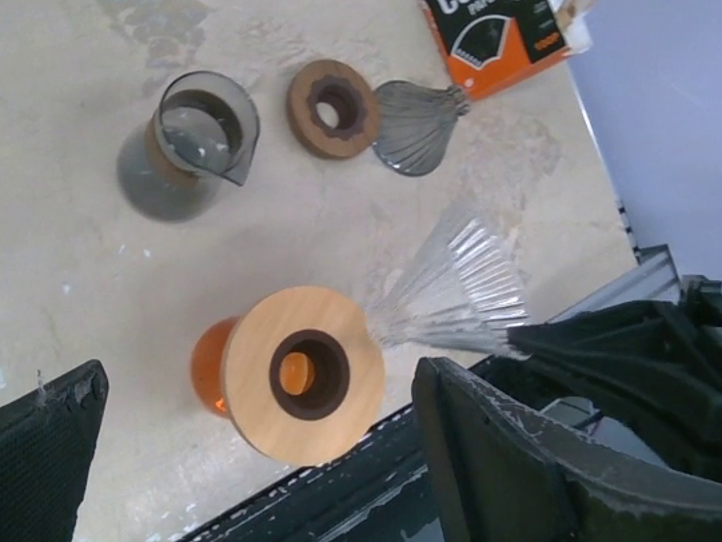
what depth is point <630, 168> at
85.3cm.
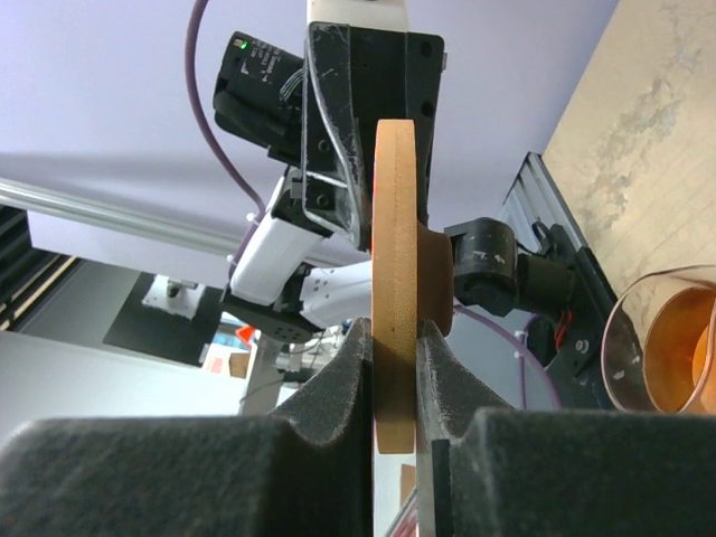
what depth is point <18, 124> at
78.2cm.
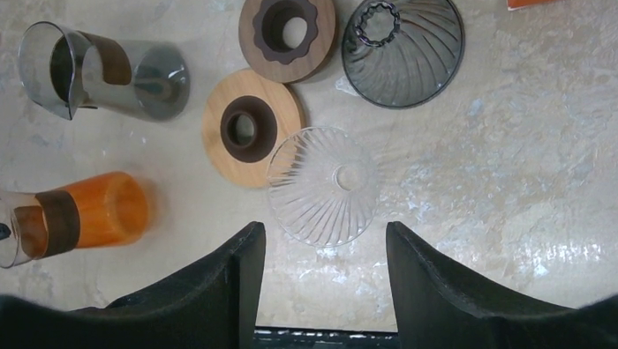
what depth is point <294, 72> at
35.8cm.
